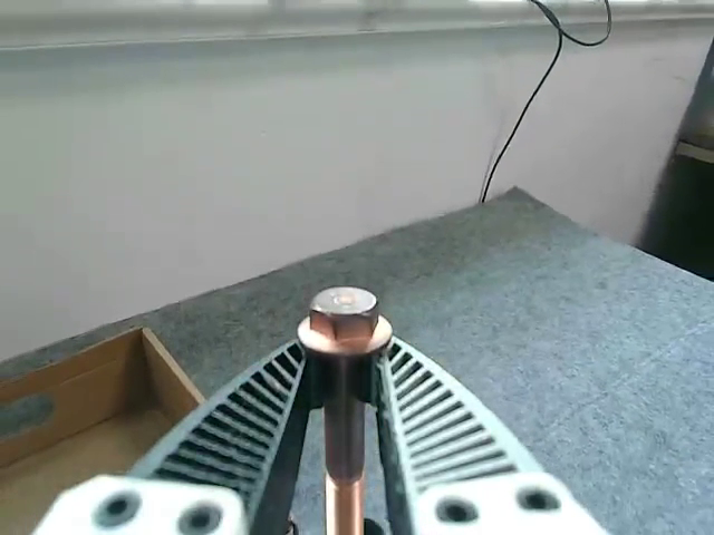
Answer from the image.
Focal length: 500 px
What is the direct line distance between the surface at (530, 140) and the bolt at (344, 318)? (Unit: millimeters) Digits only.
670

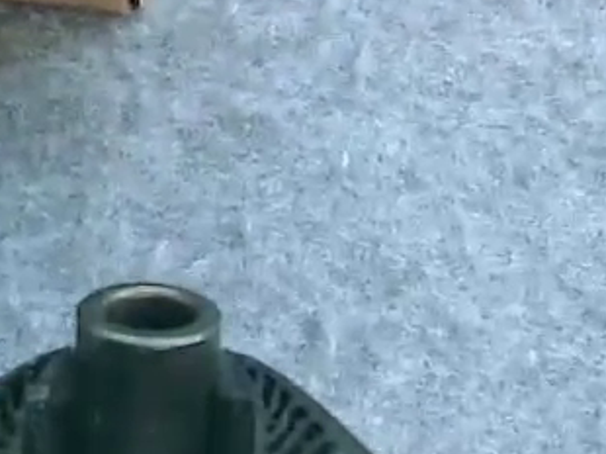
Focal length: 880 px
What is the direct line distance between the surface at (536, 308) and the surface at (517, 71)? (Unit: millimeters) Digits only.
60

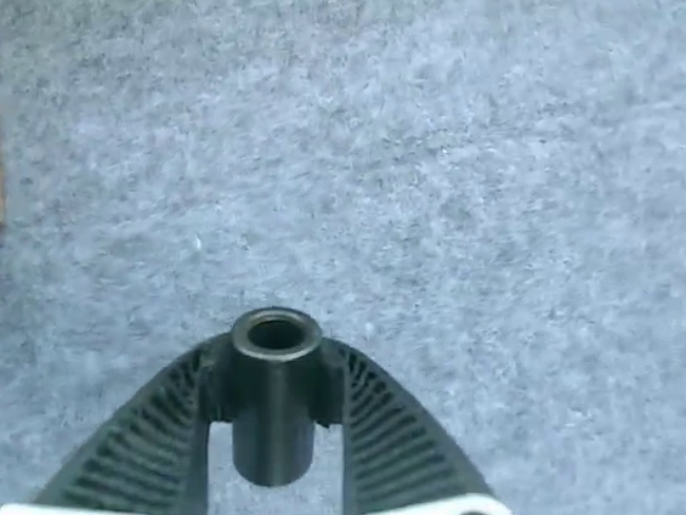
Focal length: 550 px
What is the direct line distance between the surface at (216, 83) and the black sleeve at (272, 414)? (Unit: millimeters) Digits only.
132

